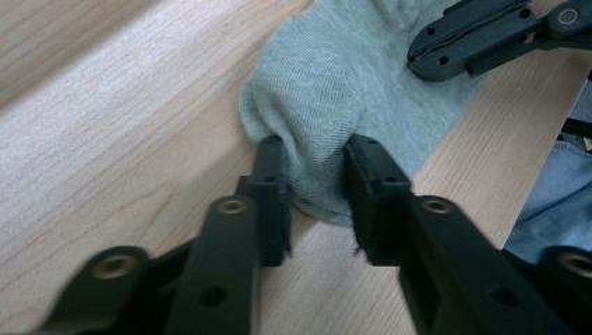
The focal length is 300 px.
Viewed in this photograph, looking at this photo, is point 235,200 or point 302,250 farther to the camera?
point 302,250

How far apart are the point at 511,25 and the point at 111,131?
0.455ft

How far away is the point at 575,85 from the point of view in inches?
7.09

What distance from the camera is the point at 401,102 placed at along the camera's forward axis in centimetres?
13.1

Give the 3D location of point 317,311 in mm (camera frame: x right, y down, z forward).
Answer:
(8, 52, 108)

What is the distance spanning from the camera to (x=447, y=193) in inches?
5.36

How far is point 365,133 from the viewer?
0.104 meters

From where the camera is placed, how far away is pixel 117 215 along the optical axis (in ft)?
0.304

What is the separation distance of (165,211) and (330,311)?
0.068m

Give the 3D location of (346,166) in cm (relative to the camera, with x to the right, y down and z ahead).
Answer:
(1.5, 0.0, 9.2)

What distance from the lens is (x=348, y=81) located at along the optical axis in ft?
0.310

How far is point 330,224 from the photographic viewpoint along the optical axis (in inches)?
4.53

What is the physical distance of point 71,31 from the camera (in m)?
0.096

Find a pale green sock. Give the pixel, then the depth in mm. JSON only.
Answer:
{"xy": [335, 77], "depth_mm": 94}

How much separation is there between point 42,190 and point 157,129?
36mm

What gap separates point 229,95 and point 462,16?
90mm

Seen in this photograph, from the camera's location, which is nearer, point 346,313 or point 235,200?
point 235,200
